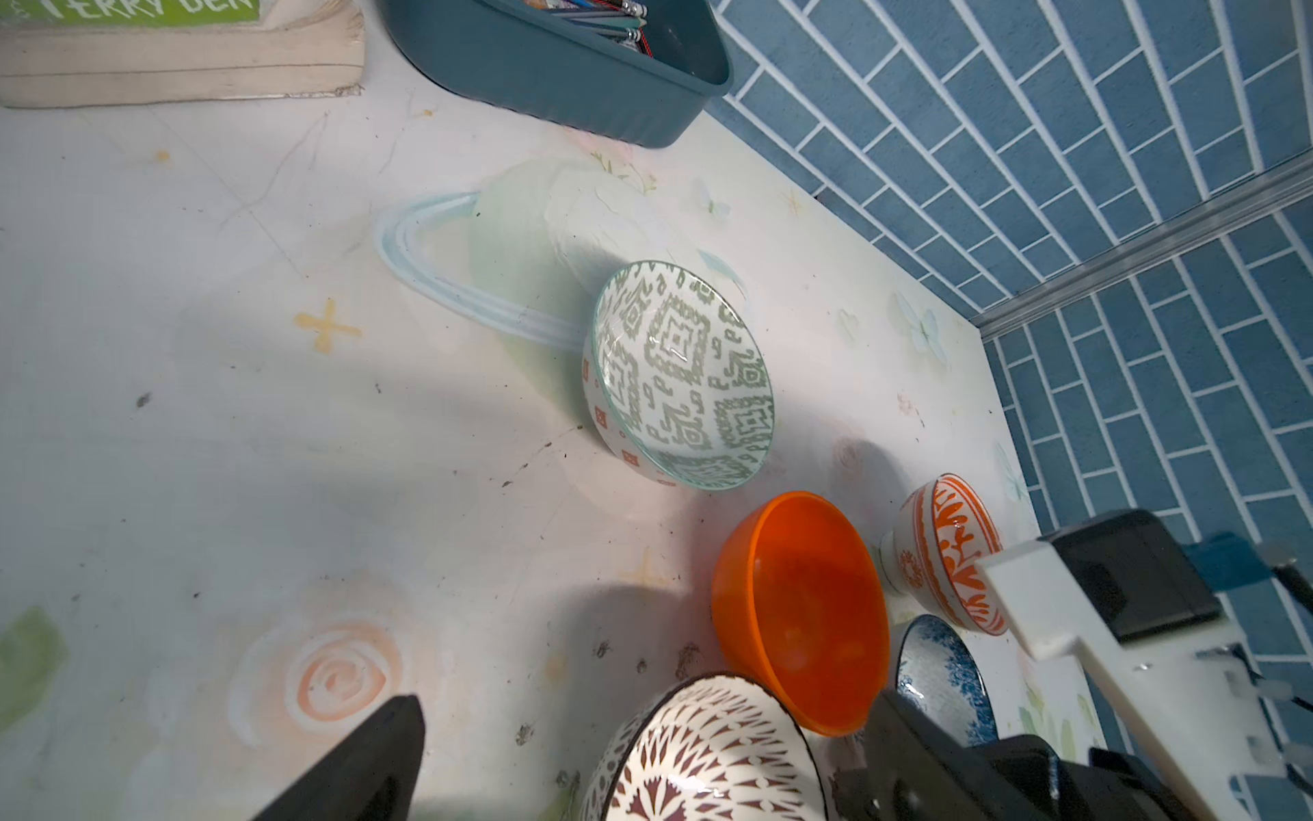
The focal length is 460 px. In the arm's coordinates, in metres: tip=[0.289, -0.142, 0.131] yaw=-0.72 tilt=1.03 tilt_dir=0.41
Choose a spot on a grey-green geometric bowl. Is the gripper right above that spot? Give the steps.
Grey-green geometric bowl: at (681, 378)
Where the gripper would land: (468, 679)
Gap right in the image ≈ 0.100 m
Gap up in the image ≈ 0.153 m
Image right, in the arm's axes = (cos(yaw), sin(yaw)) = (cos(-0.72), sin(-0.72)) = (0.752, -0.659)
Image up, in the arm's axes = (-sin(yaw), cos(yaw)) = (0.659, 0.752)
Move = gap right × image right + gap up × image up = 0.100 × (0.752, -0.659) + 0.153 × (0.659, 0.752) = (0.176, 0.049) m
Goal = tip + move = (0.289, -0.142) + (0.176, 0.049) = (0.465, -0.093) m
Distance to move = √(0.176² + 0.049²) = 0.183 m
Lined up (within 0.02 m)? 0.183 ≥ 0.02, so no
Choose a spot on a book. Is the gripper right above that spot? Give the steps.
Book: at (298, 32)
Where the gripper would land: (468, 679)
Gap right in the image ≈ -0.114 m
Gap up in the image ≈ 0.235 m
Image right, in the arm's axes = (cos(yaw), sin(yaw)) = (cos(-0.72), sin(-0.72)) = (0.752, -0.659)
Image up, in the arm's axes = (-sin(yaw), cos(yaw)) = (0.659, 0.752)
Move = gap right × image right + gap up × image up = -0.114 × (0.752, -0.659) + 0.235 × (0.659, 0.752) = (0.069, 0.252) m
Goal = tip + move = (0.289, -0.142) + (0.069, 0.252) = (0.358, 0.110) m
Distance to move = √(0.069² + 0.252²) = 0.261 m
Lined up (within 0.02 m)? 0.261 ≥ 0.02, so no
